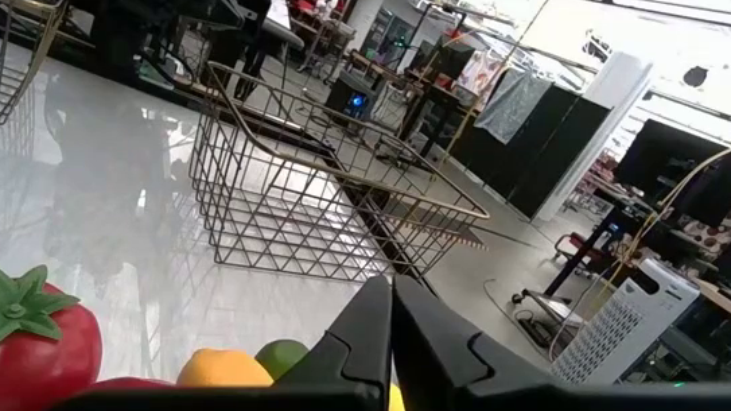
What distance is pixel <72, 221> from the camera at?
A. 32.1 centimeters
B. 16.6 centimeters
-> A
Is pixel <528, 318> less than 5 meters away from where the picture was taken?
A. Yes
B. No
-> A
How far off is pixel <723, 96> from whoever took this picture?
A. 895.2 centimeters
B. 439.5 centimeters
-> B
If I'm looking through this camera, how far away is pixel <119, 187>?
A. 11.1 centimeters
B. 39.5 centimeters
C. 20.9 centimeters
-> B
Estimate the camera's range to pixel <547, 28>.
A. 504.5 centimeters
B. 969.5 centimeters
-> A
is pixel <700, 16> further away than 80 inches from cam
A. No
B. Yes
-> B
